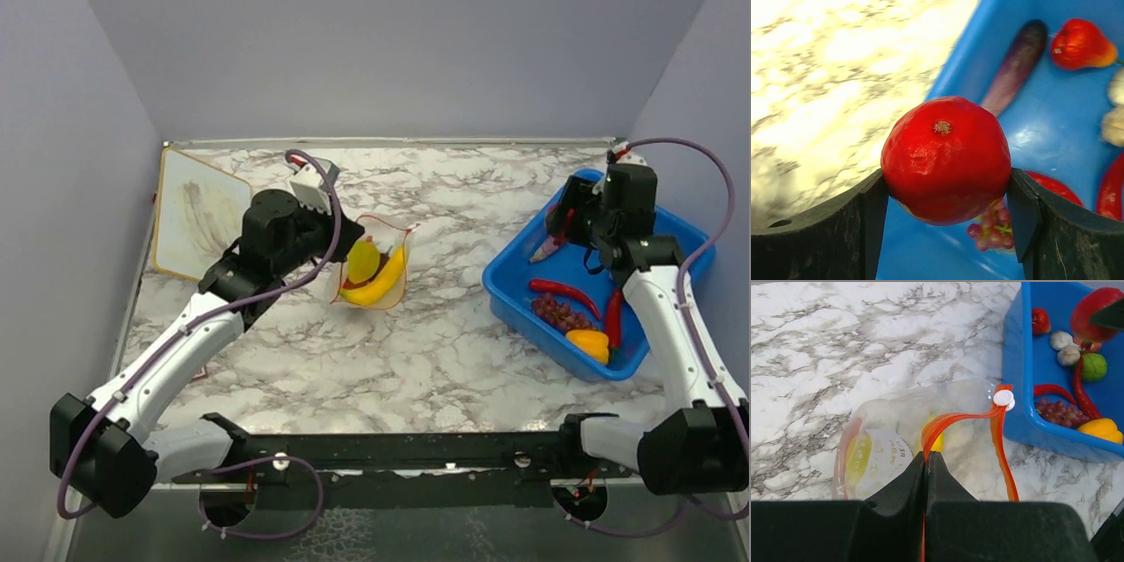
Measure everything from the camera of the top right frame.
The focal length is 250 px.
Width of the small red fruit seen at x=1081, y=43 greater than 0.052 m? Answer yes or no. Yes
Please tell me the depth of the purple eggplant seen at x=1016, y=66 as seen from the camera. (Unit: meters) 0.311 m
What's the distance to the red round fruit seen at x=947, y=158 from the camera position, in meters? 0.111 m
